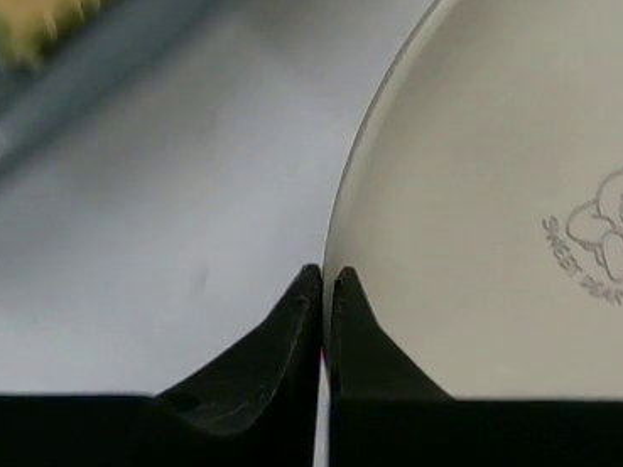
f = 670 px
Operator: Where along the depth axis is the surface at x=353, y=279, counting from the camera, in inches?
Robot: 5.3
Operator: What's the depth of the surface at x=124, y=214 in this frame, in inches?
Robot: 15.5
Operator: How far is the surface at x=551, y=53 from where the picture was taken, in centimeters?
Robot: 15.2
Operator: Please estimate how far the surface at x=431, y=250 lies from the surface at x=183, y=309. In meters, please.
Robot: 0.275
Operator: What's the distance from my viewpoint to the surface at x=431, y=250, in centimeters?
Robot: 16.2
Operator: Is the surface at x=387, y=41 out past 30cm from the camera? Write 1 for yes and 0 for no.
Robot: 1
